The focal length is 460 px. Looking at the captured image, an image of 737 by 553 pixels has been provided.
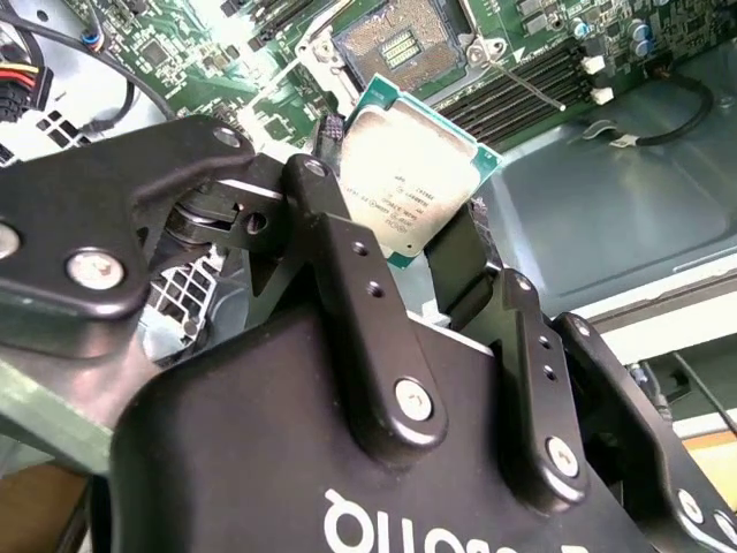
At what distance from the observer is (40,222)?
6.2cm

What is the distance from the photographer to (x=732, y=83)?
0.22 meters

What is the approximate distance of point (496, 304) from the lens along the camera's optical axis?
0.389 ft

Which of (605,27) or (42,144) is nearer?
(605,27)

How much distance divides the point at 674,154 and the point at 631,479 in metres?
0.19

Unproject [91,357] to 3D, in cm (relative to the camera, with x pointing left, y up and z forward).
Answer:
(3.9, -1.2, 6.4)

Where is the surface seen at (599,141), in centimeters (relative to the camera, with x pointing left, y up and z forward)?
(-13.5, 7.7, 26.2)

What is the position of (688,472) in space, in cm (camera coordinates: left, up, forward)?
(-6.7, -4.1, 9.3)

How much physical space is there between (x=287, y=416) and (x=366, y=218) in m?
0.10

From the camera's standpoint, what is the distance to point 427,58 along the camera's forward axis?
25.5 cm

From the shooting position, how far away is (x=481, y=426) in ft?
0.27

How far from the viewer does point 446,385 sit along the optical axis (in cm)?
8.4

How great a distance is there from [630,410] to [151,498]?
0.10 m

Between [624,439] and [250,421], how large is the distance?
86 millimetres

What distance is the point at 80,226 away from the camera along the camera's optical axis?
0.215 feet

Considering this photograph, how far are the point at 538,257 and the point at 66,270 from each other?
0.21 meters

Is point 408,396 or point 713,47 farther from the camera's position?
point 713,47

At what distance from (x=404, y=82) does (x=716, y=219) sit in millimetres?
171

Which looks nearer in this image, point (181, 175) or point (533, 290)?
point (181, 175)

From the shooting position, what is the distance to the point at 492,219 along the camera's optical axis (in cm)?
26.5

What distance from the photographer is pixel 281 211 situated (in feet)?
0.37

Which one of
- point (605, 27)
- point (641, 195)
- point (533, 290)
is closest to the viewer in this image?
point (533, 290)

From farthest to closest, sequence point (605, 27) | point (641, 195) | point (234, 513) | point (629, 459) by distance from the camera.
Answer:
point (605, 27) > point (641, 195) > point (629, 459) > point (234, 513)
